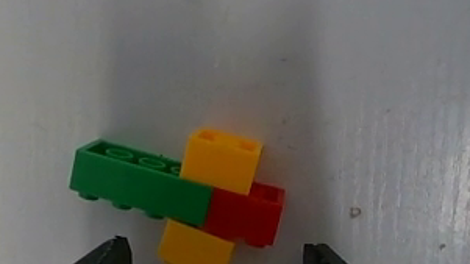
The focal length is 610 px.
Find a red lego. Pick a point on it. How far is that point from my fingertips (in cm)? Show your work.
Where the fingertips would meet: at (215, 256), depth ~ 14.9 cm
Red lego: at (236, 217), depth ~ 13.5 cm
Ahead = object depth - fingertip depth = 13.5 - 14.9 = -1.4 cm
Right of the fingertips ~ 0.5 cm
Down from the fingertips ~ -1.0 cm
Straight-line distance = sqrt(ahead**2 + right**2 + down**2) = sqrt((-1.4)**2 + 0.5**2 + (-1.0)**2) = 1.8 cm
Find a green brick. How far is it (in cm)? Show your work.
Location: (133, 178)
Edge pixels: (73, 164), (210, 200)
Apparent size = sqrt((210 - 73)**2 + (200 - 164)**2) = 142 px
Real size ~ 3.3 cm
Depth = focal length * real size / apparent size = 610 * 3.3 / 142 = 14.2 cm
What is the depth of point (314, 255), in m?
0.140
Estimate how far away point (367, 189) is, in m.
0.146
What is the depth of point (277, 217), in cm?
13.4
